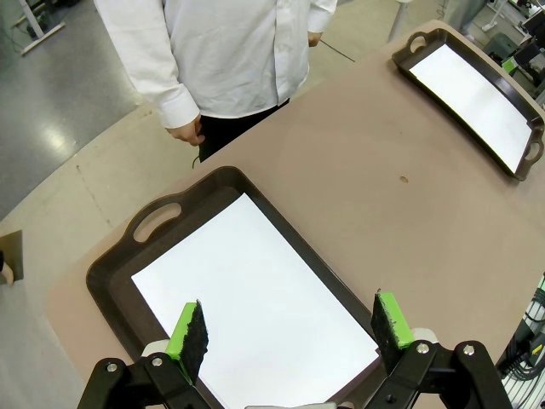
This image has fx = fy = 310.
### Pick the nearer of the surface at 383,247 and the surface at 14,296.
The surface at 383,247.

### Measure the surface at 309,206 to the surface at 6,216, straight line.
70.2 inches.

### Along the viewing direction, how far away is the surface at 522,174?
19.3 inches.

### Taking depth into account, what's the distance between the surface at 383,247 and the surface at 472,292?
7.2 inches.

### how far away is the surface at 6,216 from the camera in this shot
51.0 inches.

### If I'm looking through this camera, how far away is the surface at 309,206?
18.3 inches.

### What is the true 3D distance from the surface at 94,250 to the surface at 14,296?
52.5 inches.

